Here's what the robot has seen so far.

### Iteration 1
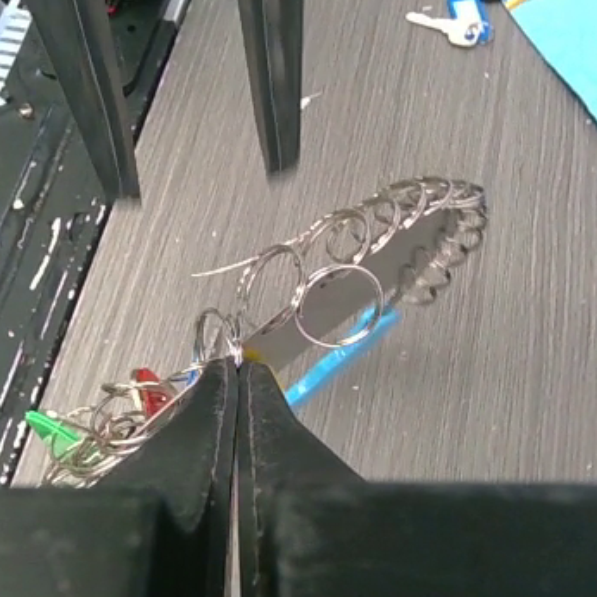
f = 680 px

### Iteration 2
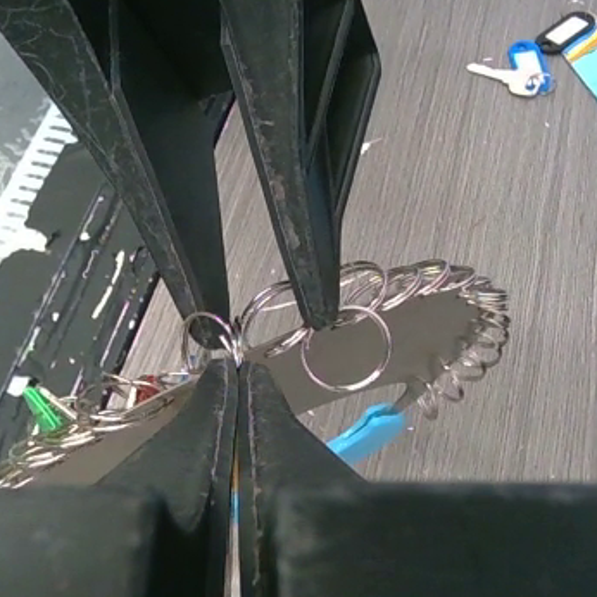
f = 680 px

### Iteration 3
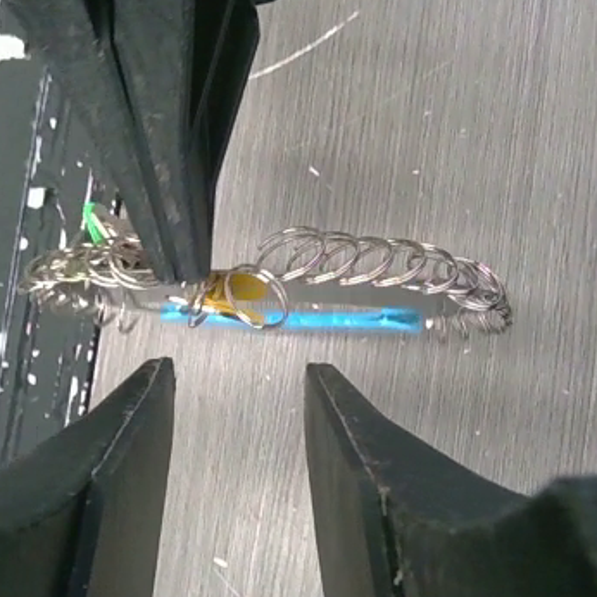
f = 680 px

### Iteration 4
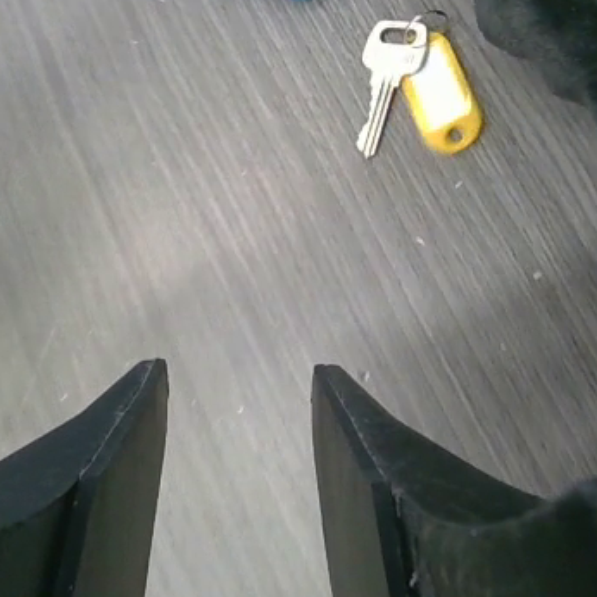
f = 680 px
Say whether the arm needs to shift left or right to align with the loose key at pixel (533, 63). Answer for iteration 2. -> Right, no doubt.
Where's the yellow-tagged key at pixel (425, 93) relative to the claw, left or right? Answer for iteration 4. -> Pretty sure it's right.
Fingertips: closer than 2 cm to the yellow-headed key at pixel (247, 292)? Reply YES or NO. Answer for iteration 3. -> NO.
